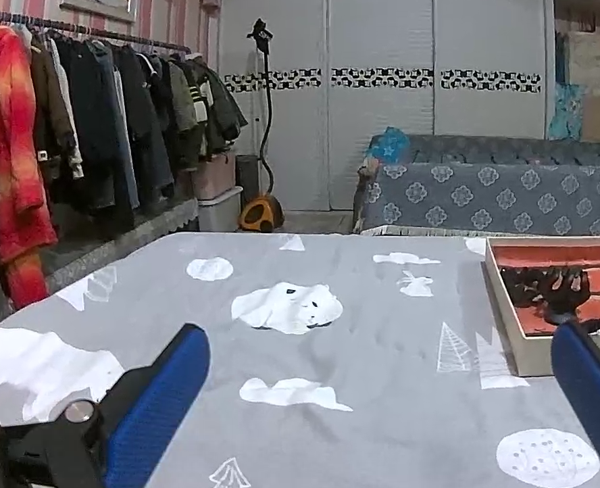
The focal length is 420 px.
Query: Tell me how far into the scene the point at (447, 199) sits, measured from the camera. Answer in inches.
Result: It's about 59.7 in away.
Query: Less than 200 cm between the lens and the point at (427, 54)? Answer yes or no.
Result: no
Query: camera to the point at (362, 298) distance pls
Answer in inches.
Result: Roughly 16.5 in.
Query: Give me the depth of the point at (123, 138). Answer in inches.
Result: 65.3 in or so.
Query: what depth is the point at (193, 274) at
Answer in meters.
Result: Looks like 0.492 m.
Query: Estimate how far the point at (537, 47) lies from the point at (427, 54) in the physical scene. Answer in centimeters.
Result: Around 100.6 cm, point to point.
